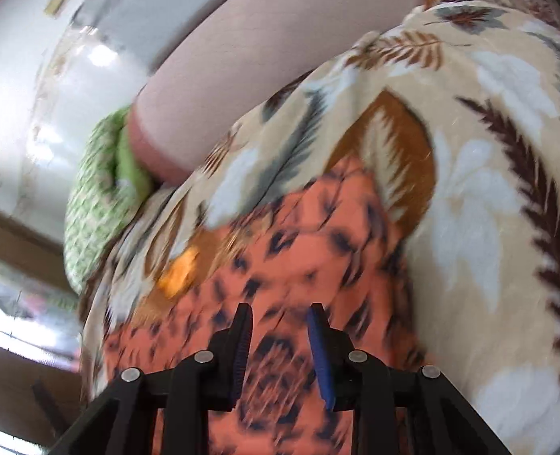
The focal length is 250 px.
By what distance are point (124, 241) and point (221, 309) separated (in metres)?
0.43

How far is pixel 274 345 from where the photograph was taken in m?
0.16

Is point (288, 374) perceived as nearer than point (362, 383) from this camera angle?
No

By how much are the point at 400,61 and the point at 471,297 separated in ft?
0.84

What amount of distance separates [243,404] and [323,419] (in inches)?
2.69

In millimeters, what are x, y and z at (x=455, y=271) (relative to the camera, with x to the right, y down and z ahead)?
(103, 24, 116)

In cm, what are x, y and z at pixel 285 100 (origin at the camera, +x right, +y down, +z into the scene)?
(0.9, -19.2, 33.7)

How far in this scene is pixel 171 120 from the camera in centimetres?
42.0

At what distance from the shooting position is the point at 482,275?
0.10m

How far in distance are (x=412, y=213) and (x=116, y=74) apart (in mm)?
825

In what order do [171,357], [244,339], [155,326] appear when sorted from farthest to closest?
[155,326]
[171,357]
[244,339]

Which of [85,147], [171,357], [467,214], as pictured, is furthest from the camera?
[85,147]

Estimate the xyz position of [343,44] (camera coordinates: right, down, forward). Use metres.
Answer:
(0.108, -0.313, 0.325)

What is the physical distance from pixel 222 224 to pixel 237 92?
0.845ft

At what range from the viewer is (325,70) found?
0.995 ft

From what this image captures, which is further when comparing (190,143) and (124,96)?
(124,96)

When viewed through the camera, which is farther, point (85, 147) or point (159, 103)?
point (85, 147)

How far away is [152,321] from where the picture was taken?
28.0 cm

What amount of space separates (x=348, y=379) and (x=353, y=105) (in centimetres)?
24.8

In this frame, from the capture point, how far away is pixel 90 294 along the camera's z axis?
1.680 feet

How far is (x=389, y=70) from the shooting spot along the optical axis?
0.715 ft

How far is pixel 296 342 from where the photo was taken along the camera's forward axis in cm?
14.7

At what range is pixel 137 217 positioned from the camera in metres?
0.49
